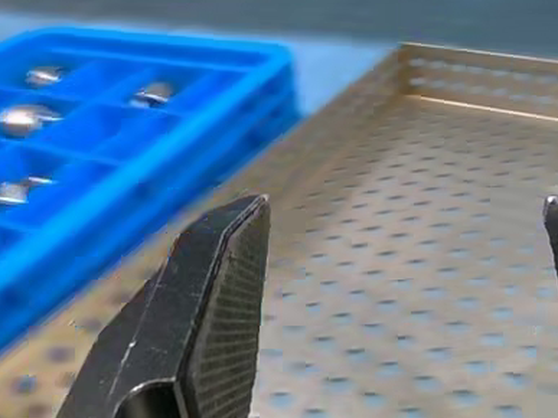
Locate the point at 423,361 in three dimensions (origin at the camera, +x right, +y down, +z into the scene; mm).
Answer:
(57, 60, 222)

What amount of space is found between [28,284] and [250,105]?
15.5 cm

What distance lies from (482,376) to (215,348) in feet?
0.558

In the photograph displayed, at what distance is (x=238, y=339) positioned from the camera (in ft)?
0.260

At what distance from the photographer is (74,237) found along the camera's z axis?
0.231 m

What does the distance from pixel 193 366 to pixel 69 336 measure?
0.529 feet

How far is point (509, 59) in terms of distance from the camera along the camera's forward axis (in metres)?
0.366

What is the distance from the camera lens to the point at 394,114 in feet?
1.273

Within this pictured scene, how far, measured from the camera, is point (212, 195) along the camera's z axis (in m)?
0.268

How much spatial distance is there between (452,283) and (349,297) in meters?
0.047

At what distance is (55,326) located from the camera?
8.15 inches

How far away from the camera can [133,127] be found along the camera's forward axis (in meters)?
0.347

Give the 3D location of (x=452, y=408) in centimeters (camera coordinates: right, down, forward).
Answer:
(6.2, 7.2, 20.3)

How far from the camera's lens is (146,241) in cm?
26.5

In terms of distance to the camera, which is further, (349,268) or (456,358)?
(349,268)

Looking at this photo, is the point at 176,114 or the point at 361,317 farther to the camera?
the point at 176,114

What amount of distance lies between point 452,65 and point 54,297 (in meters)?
0.296

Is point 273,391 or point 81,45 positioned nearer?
point 273,391

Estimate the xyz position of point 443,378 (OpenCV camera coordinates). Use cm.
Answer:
(6.2, 6.4, 21.4)

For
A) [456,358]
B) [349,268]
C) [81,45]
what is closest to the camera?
[456,358]

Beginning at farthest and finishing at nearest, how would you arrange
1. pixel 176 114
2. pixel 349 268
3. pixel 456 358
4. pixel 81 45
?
1. pixel 81 45
2. pixel 176 114
3. pixel 349 268
4. pixel 456 358

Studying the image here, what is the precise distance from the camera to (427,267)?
0.870ft

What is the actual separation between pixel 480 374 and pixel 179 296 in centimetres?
17.4
